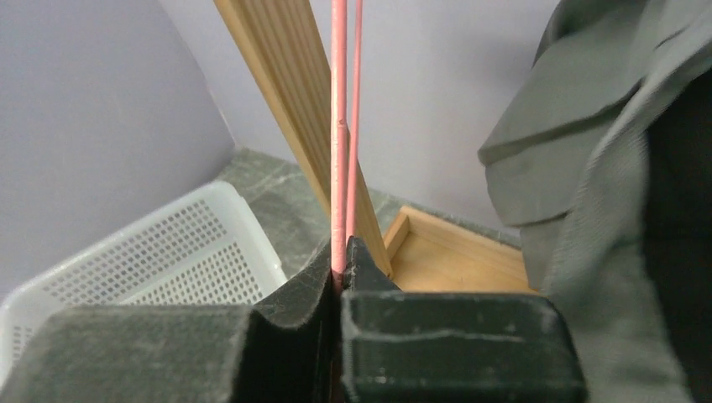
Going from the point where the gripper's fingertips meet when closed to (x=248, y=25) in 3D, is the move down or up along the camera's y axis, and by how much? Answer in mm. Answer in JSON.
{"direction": "up", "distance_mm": 100}

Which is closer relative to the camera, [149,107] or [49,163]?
[49,163]

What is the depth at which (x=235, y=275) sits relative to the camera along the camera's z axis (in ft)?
1.903

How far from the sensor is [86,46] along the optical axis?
0.495 m

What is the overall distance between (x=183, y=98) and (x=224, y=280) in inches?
13.20

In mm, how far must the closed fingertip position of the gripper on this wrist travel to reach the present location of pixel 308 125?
111

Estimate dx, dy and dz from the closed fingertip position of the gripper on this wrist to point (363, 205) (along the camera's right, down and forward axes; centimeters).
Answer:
(0.7, -1.3, 20.7)

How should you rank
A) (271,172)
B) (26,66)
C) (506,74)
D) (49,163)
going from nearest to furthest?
1. (506,74)
2. (26,66)
3. (49,163)
4. (271,172)

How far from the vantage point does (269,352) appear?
4.1cm

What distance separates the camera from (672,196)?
0.402 feet

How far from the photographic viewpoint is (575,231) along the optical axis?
0.105 m

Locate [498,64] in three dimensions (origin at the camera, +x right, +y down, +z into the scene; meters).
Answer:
(0.140, -0.140, 0.374)

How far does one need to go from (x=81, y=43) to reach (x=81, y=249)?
308 millimetres

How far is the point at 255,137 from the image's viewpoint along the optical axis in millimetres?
730

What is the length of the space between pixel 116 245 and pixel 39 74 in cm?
24.5

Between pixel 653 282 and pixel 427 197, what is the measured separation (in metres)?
0.487

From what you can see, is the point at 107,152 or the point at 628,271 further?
the point at 107,152

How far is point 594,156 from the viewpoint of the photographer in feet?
0.343

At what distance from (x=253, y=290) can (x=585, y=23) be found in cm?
51.9

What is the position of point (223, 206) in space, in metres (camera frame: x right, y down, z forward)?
(-0.221, 0.012, 0.580)

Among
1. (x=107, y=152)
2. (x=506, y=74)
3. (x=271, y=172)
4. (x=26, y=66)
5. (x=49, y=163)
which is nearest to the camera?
(x=506, y=74)

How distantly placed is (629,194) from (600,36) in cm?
17.3

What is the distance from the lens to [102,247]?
1.733 ft

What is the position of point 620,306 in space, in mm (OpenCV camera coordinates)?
(77, 32, 107)

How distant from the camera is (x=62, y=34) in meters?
0.467

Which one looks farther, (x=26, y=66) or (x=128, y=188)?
(x=128, y=188)

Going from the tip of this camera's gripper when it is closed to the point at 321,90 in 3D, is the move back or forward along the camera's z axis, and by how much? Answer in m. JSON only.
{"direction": "forward", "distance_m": 0.082}
